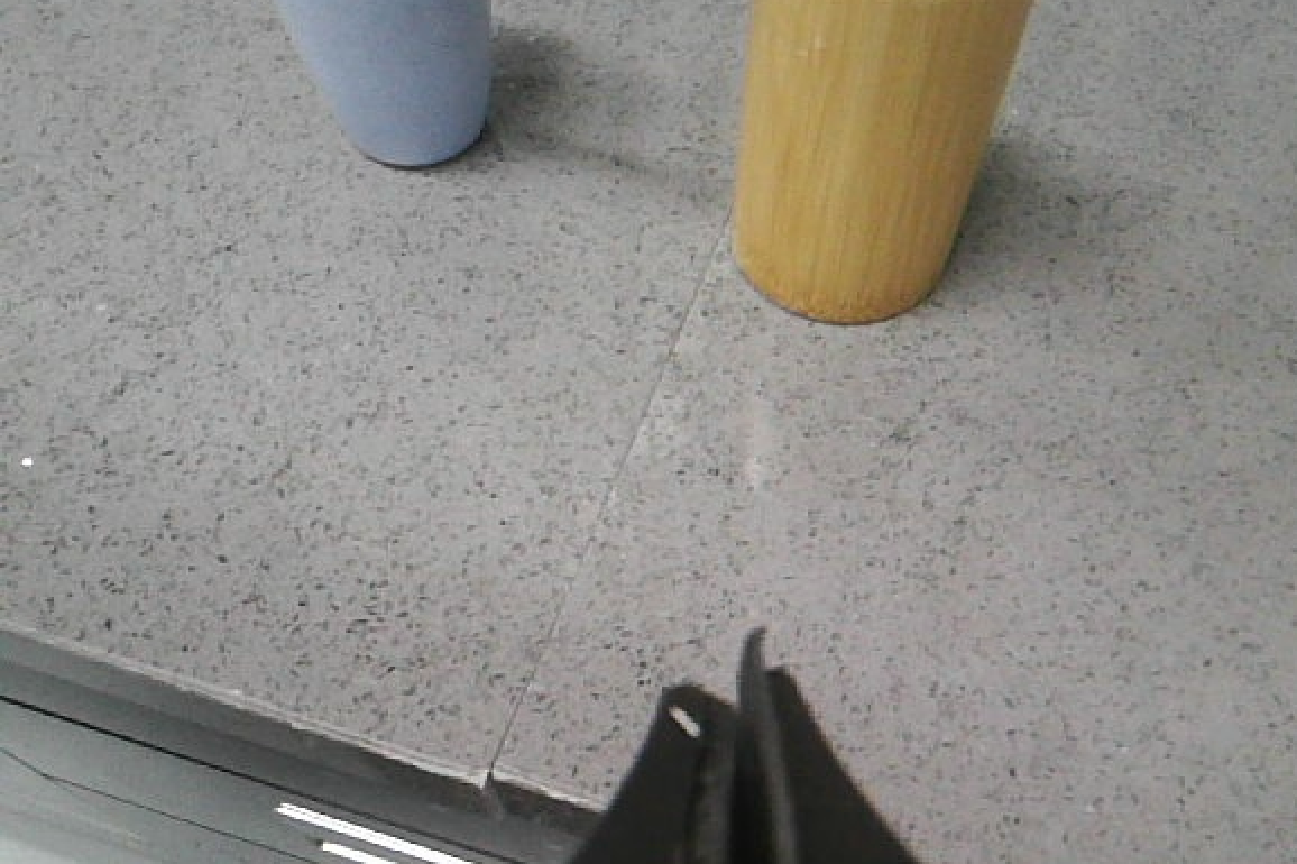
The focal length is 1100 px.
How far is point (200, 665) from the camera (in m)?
0.312
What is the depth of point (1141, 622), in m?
0.331
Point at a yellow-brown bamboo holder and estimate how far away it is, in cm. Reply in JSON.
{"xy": [880, 50], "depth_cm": 29.4}
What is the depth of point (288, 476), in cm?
34.7
